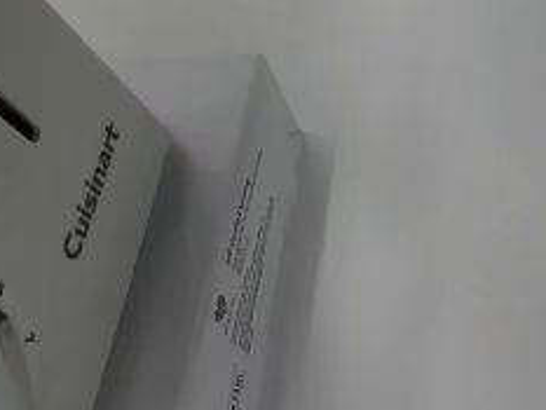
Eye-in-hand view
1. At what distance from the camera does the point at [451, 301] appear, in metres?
The camera is 0.256m from the point at [451, 301].
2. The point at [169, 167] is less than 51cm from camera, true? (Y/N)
Y
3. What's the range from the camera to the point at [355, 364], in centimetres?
Depth: 25.6cm.
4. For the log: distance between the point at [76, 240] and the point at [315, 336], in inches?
4.1in
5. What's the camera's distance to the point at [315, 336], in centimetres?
It's roughly 26.6cm from the lens.
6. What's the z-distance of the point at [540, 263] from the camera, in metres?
The depth is 0.251m.
